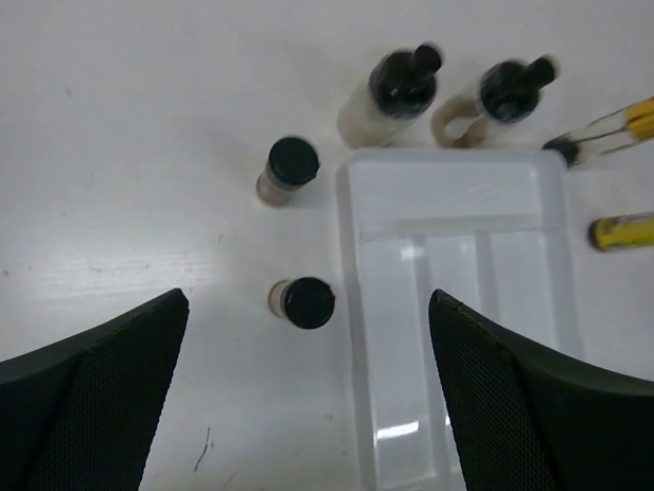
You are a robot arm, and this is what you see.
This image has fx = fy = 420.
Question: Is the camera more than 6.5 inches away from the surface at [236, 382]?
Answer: Yes.

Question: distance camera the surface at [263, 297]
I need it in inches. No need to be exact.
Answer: 16 inches.

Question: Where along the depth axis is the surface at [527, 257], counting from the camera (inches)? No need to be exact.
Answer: 20 inches.

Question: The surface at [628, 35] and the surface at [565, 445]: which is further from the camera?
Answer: The surface at [628, 35].

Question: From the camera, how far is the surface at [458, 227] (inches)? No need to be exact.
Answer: 19 inches.

